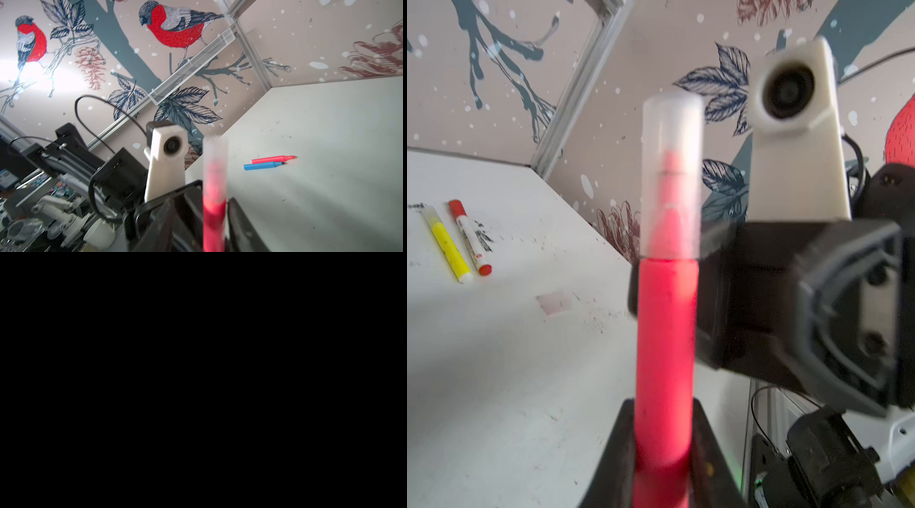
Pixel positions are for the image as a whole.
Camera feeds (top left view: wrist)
[request] Find the left/right offset of the red pen at pixel (272, 159) relative to the tips of the gripper.
Options: left 20.5 centimetres | right 20.5 centimetres
[reply] right 20.5 centimetres
[request] Still short of the red pen at pixel (272, 159) after the jaws advance 40 centimetres straight ahead?
Options: Yes | No
[reply] No
